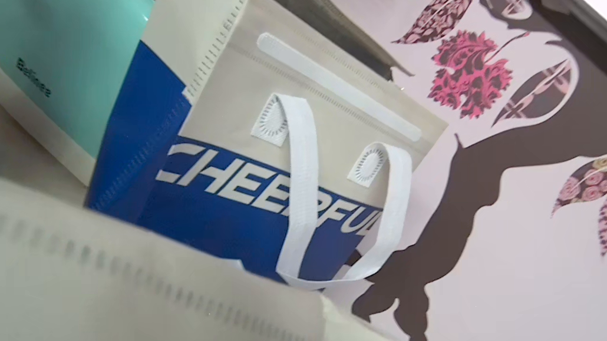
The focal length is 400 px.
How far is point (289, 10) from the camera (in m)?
0.219
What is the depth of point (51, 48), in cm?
36.1
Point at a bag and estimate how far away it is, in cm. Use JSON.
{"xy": [253, 114], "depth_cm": 23.8}
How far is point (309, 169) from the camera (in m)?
0.252
